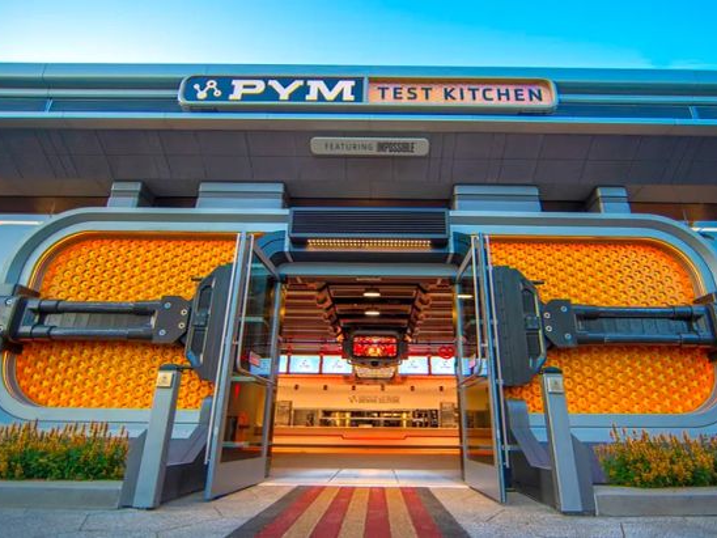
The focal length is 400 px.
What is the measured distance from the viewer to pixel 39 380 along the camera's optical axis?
5503 mm

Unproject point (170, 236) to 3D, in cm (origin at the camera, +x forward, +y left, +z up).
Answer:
(611, 279, 49)

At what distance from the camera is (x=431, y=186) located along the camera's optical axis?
21.7 feet

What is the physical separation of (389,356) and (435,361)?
5484mm

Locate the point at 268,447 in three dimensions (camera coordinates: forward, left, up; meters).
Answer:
(5.51, 1.21, -2.42)

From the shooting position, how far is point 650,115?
5741 mm

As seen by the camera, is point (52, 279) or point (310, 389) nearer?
point (52, 279)

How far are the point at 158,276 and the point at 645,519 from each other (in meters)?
6.04

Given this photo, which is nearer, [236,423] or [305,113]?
[236,423]

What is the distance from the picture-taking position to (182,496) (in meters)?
3.55

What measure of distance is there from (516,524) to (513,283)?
120 inches

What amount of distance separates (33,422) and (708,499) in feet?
22.4

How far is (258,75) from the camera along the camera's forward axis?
6.22 metres

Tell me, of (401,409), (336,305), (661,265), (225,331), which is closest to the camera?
(225,331)

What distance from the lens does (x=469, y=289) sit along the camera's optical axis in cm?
495

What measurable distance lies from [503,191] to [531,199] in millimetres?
474

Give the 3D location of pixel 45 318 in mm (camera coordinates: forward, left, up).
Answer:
(5568, 4183, -666)

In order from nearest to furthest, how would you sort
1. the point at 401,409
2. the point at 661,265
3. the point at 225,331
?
the point at 225,331, the point at 661,265, the point at 401,409

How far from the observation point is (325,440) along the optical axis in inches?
530

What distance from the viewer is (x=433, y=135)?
599 centimetres

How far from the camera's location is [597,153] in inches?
235

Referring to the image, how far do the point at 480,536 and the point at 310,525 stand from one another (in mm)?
1108

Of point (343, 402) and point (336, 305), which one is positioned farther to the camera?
point (343, 402)
